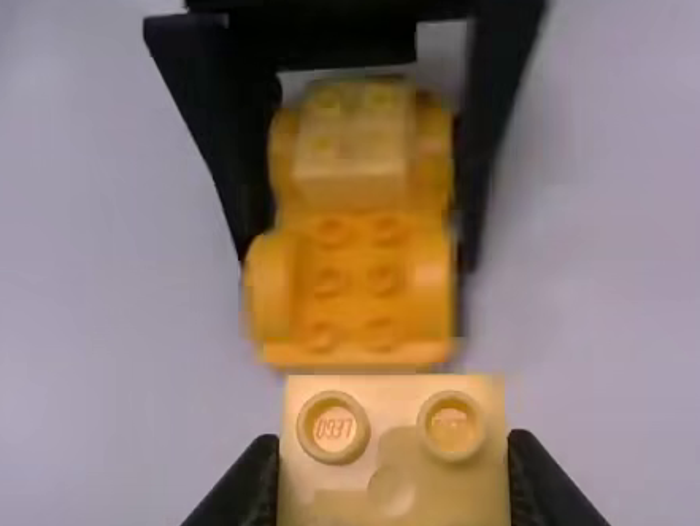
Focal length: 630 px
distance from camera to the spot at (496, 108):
0.160 metres
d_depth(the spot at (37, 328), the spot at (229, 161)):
0.037 metres
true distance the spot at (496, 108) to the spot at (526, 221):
0.049 metres
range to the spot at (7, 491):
0.188 metres
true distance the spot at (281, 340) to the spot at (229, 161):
0.052 metres
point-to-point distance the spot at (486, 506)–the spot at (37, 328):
0.176 metres
